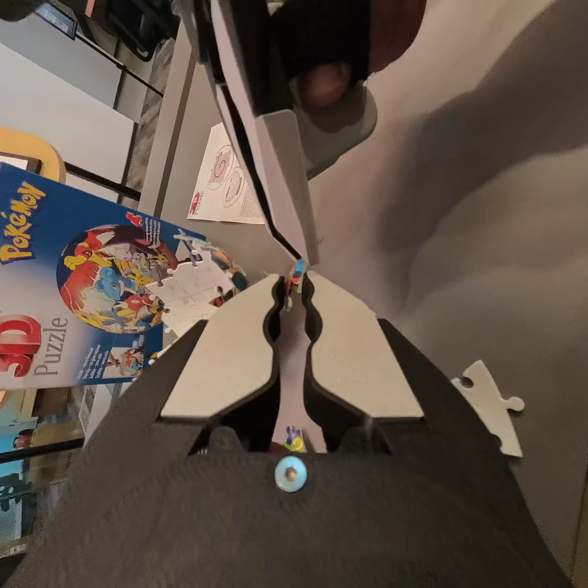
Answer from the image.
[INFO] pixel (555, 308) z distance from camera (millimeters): 114
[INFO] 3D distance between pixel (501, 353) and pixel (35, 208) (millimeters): 366
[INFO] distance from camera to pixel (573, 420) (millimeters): 105
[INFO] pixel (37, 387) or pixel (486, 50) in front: pixel (486, 50)
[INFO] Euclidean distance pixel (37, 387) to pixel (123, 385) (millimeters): 292
